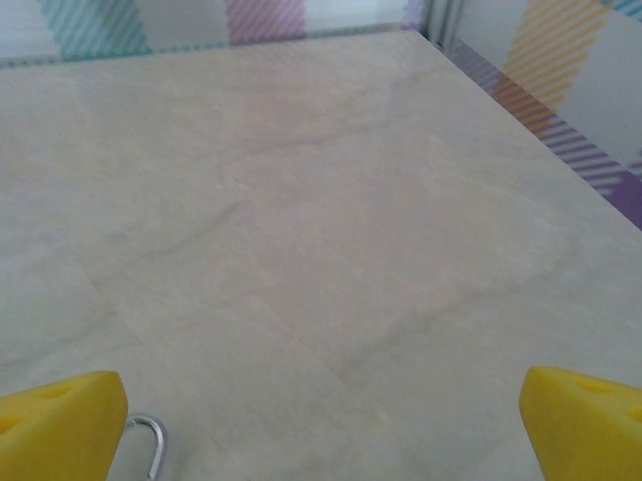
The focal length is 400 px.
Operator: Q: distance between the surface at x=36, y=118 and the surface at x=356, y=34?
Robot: 35.6 cm.
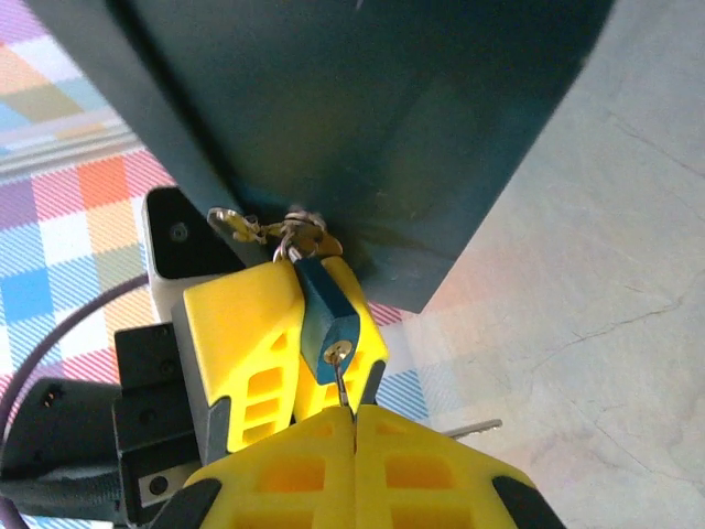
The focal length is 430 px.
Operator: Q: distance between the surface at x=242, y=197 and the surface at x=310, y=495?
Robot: 7.1 cm.
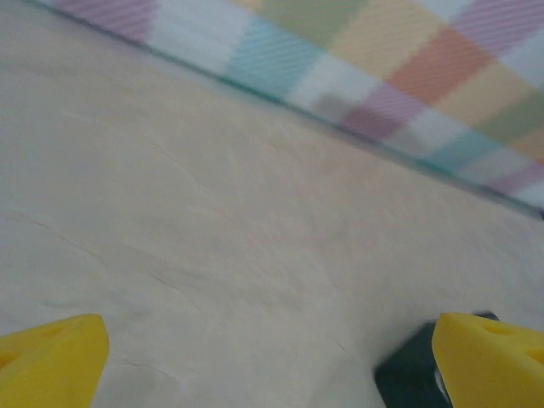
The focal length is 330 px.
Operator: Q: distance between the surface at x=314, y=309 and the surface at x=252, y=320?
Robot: 6.9 cm.
